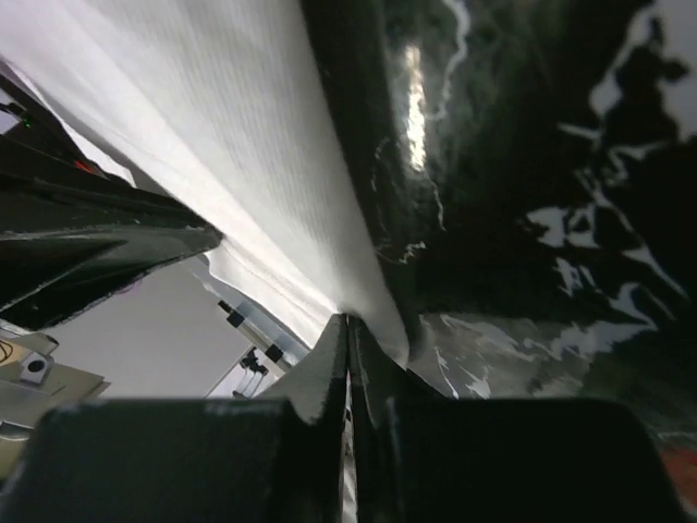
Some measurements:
What's the camera's distance to the point at (305, 260)?
A: 0.110 m
B: 0.054 m
Answer:
A: 0.110 m
What is the Euclidean distance between the point at (112, 206) and the point at (241, 384)?
A: 3.584 m
B: 2.263 m
Answer:
B: 2.263 m
what's the real distance the point at (225, 173) to the point at (305, 260)
A: 0.060 m
B: 0.029 m
Answer:
B: 0.029 m
